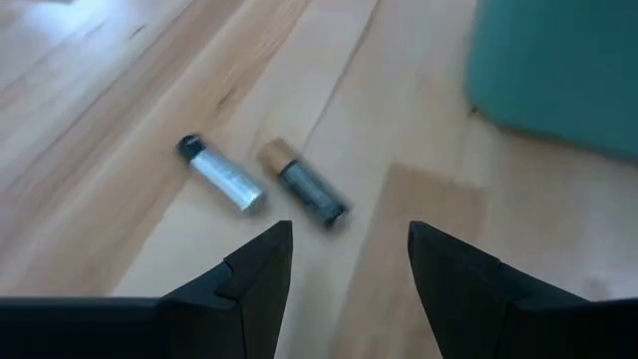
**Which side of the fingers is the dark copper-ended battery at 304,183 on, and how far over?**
0.7 inches to the left

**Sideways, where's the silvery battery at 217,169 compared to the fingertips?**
2.3 inches to the left

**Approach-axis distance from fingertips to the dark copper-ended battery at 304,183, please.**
1.4 inches

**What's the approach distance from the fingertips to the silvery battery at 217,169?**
1.7 inches

